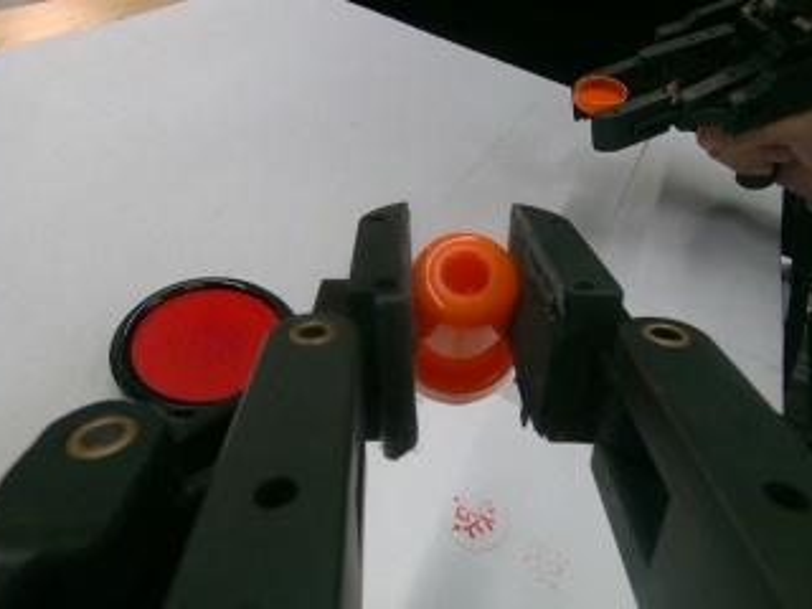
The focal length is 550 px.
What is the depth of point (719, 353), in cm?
7.2
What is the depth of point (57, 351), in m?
0.205
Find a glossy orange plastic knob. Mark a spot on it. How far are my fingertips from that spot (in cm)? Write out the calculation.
Where the fingertips would meet: pixel (445, 280), depth ≈ 10.8 cm
Glossy orange plastic knob: pixel (463, 267), depth ≈ 10.3 cm
Forward = object depth - fingertip depth = 10.3 - 10.8 = -0.5 cm
Right of the fingertips ≈ 0.3 cm
Down from the fingertips ≈ -0.2 cm
Straight-line distance = sqrt(forward^2 + right^2 + down^2) = sqrt((-0.5)^2 + 0.3^2 + (-0.2)^2) = 0.6 cm
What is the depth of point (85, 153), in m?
0.291
